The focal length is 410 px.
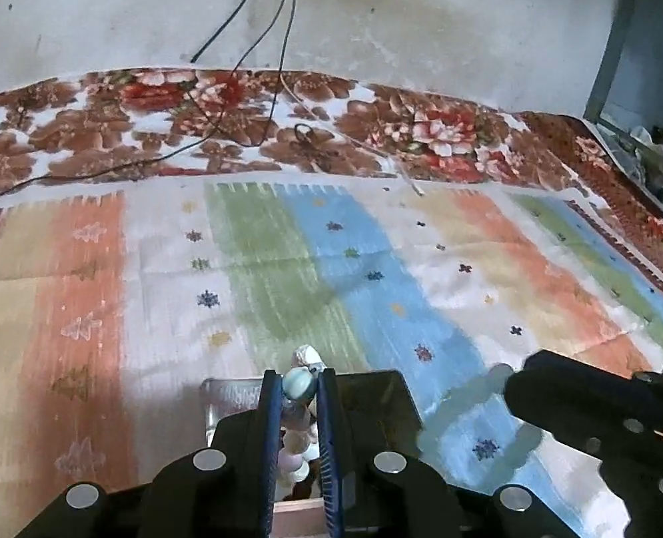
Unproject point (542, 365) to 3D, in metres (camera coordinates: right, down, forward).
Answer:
(0.077, 0.034, 0.132)

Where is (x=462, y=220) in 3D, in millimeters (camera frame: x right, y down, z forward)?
(223, -84, 669)

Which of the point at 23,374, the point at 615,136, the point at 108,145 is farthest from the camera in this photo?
the point at 615,136

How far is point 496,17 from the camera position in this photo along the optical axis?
96.0cm

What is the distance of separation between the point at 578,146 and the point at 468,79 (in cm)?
39.4

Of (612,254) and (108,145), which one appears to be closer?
(108,145)

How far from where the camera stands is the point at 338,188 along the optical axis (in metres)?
0.657

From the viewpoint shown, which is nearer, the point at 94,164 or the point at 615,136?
the point at 94,164

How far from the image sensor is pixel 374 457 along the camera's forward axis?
3.09 inches

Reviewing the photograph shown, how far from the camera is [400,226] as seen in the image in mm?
602

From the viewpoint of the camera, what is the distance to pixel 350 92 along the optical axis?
35.59 inches

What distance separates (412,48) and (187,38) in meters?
0.576

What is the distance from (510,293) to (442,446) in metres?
0.277

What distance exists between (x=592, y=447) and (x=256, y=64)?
1.004 metres

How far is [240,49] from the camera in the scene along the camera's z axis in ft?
2.824

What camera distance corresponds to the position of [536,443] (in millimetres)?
332

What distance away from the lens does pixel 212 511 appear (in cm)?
6.7
